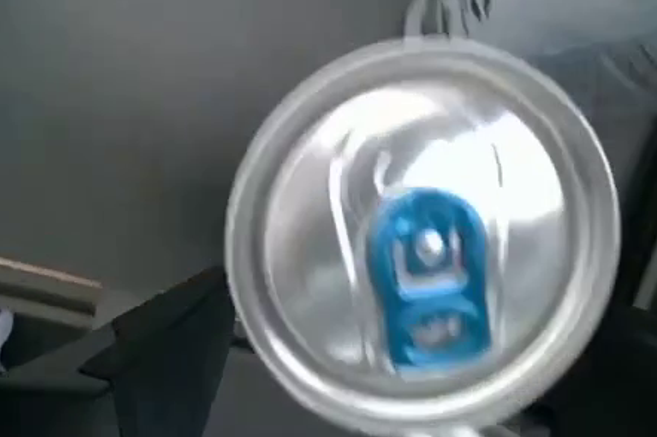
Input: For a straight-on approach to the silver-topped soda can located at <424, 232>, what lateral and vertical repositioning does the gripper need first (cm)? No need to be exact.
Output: right: 0 cm, then up: 3 cm
